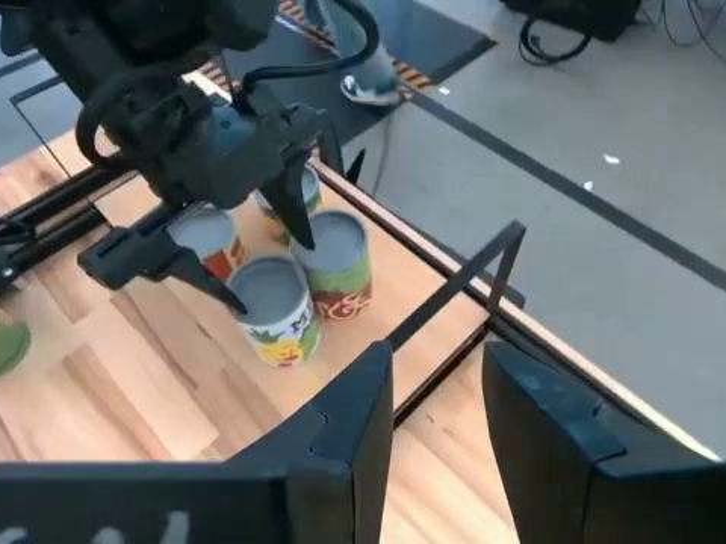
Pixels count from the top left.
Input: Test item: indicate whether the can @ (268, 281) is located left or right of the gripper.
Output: Should be left.
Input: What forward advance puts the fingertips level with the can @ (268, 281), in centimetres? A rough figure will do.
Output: Close to 27 centimetres.
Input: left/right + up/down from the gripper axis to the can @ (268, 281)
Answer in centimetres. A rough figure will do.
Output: Go 11 centimetres to the left and 9 centimetres down.
